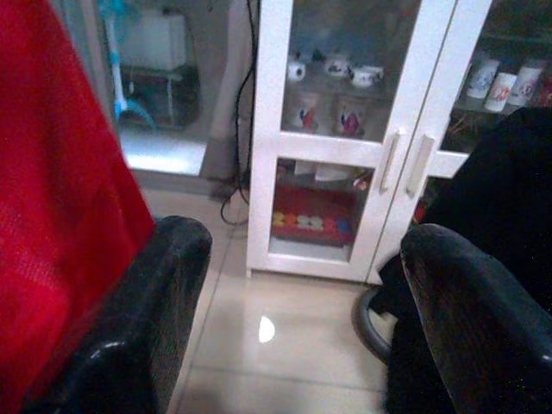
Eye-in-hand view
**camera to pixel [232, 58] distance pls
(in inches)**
~36.4 inches

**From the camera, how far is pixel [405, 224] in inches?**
~34.5 inches

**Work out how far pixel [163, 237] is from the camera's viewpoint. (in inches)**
~3.2 inches

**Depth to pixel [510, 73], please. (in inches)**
~30.0 inches

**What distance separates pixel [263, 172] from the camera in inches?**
~32.6 inches

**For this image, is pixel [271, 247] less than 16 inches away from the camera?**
no

